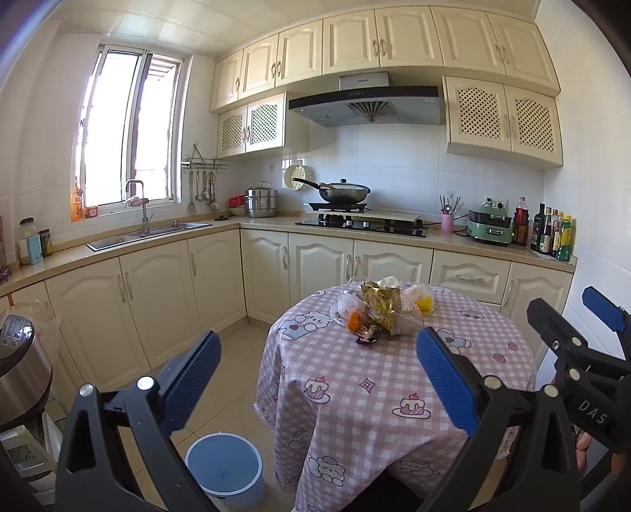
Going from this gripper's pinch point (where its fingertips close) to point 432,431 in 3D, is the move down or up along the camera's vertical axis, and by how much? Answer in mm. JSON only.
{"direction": "down", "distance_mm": 186}

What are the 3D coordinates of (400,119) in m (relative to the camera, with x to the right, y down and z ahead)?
(0.569, -0.983, 1.382)

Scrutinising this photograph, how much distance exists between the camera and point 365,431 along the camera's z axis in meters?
0.264

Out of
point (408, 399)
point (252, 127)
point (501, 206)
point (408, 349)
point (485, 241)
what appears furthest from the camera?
point (252, 127)

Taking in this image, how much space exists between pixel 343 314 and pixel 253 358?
1.140m

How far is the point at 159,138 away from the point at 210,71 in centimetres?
80.4

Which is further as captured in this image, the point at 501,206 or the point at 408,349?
the point at 501,206

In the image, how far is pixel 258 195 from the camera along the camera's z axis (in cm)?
184.4

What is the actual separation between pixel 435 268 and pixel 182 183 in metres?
1.896

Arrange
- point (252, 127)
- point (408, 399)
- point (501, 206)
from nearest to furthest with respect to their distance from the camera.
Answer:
point (408, 399) < point (501, 206) < point (252, 127)

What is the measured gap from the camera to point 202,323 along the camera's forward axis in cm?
141.1

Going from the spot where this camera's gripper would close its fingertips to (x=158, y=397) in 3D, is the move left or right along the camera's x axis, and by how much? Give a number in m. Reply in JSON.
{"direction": "left", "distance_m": 0.057}

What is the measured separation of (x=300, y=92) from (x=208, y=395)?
2.066 meters

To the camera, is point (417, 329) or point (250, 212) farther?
point (250, 212)

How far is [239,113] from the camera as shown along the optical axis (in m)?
1.713

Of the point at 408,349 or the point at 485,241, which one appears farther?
the point at 485,241

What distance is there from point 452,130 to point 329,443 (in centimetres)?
146.9

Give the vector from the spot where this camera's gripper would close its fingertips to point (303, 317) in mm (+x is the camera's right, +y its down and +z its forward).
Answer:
(-33, 90, 415)

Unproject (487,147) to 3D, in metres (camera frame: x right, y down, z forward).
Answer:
(0.955, -0.649, 1.005)

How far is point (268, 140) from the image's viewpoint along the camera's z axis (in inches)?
64.61

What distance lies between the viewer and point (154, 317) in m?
1.085

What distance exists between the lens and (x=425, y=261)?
108.9cm

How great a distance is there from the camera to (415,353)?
40.4cm

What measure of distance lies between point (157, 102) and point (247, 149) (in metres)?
0.985

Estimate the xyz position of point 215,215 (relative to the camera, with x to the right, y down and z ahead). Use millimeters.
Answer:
(-923, -429, 2017)

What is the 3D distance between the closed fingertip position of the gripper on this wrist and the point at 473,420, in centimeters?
9.3

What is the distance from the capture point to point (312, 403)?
0.322 m
